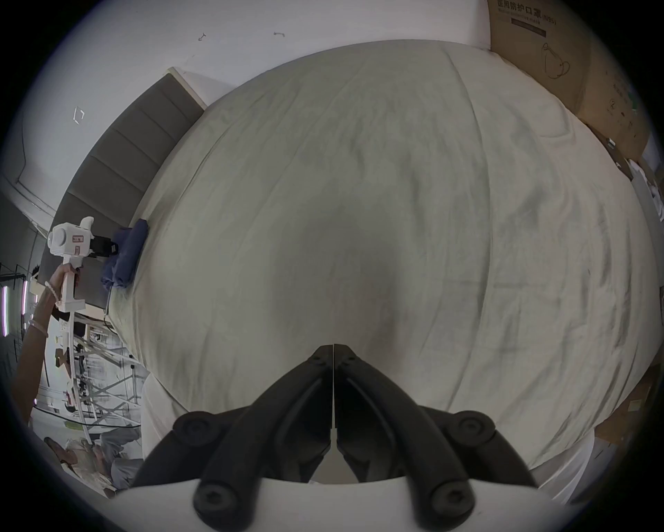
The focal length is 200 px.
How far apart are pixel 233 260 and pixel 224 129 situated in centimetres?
41.9

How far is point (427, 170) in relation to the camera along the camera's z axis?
16.2cm

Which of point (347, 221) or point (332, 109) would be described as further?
point (332, 109)

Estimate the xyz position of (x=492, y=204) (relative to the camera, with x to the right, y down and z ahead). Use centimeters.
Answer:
(14.3, -5.5, 13.1)

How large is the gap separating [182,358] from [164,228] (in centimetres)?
26.8

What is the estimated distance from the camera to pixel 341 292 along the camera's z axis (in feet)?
0.497

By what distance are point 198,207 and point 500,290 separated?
395mm

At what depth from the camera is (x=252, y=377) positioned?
0.495 ft

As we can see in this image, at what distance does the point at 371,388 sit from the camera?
0.064 meters

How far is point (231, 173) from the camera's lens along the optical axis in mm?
263

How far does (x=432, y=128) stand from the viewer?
0.177m

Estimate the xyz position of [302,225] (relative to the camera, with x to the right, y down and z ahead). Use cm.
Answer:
(-2.7, -3.9, 18.2)

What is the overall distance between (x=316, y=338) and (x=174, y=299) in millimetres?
220

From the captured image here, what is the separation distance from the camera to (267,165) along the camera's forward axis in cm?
23.6

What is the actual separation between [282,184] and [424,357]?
22.1 centimetres

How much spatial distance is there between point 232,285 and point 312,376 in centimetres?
15.1

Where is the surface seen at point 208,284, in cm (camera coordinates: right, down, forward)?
(-14.4, 2.1, 20.1)

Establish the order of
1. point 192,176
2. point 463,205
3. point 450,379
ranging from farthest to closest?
point 192,176 > point 463,205 > point 450,379

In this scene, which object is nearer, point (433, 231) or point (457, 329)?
point (457, 329)

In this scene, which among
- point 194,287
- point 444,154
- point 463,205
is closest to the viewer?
point 463,205

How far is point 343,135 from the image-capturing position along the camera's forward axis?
0.212 meters

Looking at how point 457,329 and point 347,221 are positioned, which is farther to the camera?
point 347,221

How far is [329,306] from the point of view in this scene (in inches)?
5.94
